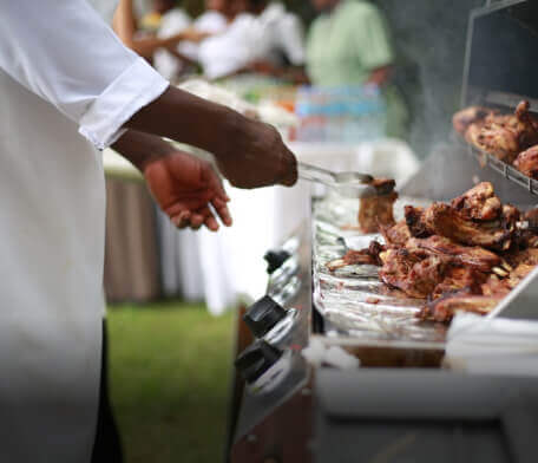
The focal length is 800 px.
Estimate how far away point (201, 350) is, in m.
2.629
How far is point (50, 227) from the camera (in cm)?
118.9
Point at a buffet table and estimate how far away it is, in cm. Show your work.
Location: (254, 225)
Endpoints: (159, 272), (405, 144)
Span in the image = √((405 − 159)² + (272 − 144)²) = 277 px
Real span ≈ 85.4 cm
Distance from the camera = focal length × real span ÷ span in the image = 800 × 85.4 ÷ 277 = 246.6 cm
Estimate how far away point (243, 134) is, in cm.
110.6
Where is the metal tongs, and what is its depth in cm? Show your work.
Location: (342, 181)
Endpoints: (297, 169), (391, 191)
Span in the image = √((391 − 297)² + (191 − 169)²) = 97 px
Real span ≈ 15.4 cm
Distance from the camera = focal length × real span ÷ span in the image = 800 × 15.4 ÷ 97 = 127.0 cm
